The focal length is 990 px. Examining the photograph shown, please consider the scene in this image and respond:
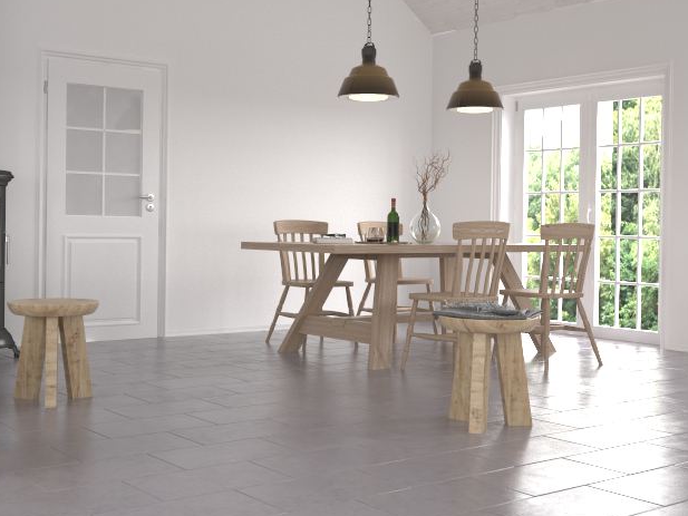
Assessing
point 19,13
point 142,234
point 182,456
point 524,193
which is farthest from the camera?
point 524,193

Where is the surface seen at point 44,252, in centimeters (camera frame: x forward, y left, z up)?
(688, 211, 4)

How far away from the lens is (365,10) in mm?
8598

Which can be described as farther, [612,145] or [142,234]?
[612,145]

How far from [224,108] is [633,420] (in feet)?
14.3

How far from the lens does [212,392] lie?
5038mm

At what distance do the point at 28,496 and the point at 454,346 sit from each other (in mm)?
3590

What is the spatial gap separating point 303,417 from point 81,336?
1.21 m

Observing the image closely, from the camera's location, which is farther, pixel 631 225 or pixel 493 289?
pixel 631 225

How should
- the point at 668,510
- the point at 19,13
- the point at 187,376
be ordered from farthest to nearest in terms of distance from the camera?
the point at 19,13 → the point at 187,376 → the point at 668,510

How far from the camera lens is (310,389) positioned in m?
5.20

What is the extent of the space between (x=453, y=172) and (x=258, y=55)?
84.2 inches

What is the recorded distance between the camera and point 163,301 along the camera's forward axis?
7.46 meters

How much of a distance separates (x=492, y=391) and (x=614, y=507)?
2141 mm

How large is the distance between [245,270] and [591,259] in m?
2.77

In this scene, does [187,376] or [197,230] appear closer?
[187,376]

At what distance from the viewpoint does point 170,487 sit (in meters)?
3.22

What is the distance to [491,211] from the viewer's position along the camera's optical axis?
28.1 ft

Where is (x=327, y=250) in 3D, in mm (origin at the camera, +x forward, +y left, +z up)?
(5792, 99, 46)

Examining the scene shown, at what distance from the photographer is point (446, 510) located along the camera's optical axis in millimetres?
3026

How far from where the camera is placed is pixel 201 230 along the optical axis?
25.1 ft

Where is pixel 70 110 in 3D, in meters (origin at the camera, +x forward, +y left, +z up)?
(6.97, 1.95, 1.05)

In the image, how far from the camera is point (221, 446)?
12.6 feet
